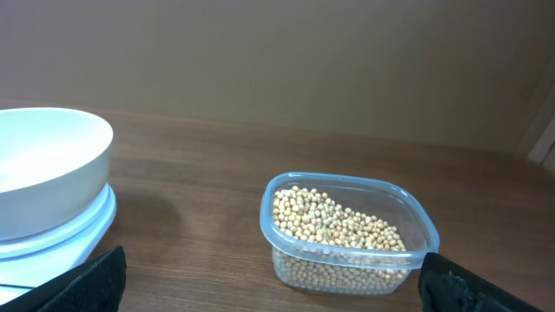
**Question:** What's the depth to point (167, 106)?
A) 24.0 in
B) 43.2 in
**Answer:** A

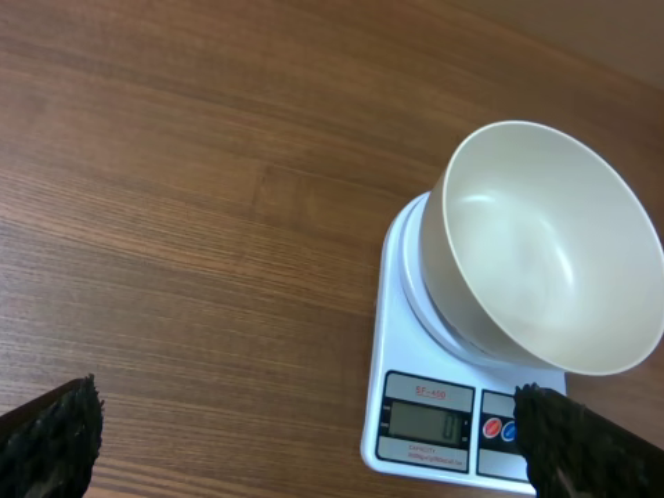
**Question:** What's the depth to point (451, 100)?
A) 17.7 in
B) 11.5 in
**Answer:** A

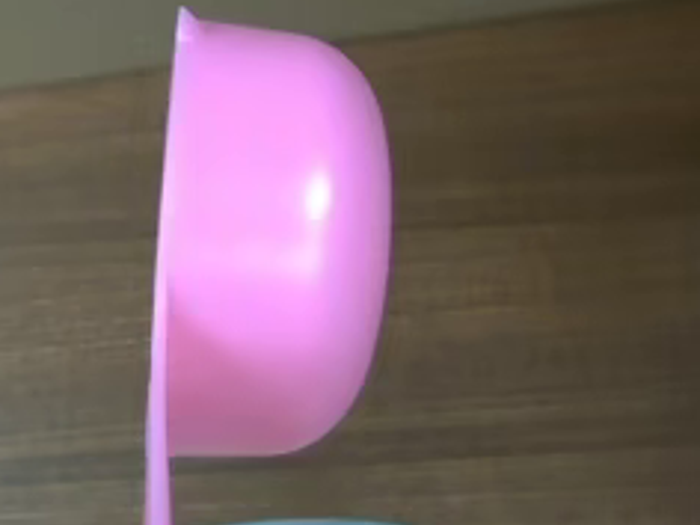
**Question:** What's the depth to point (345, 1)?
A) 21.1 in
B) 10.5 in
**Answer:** A

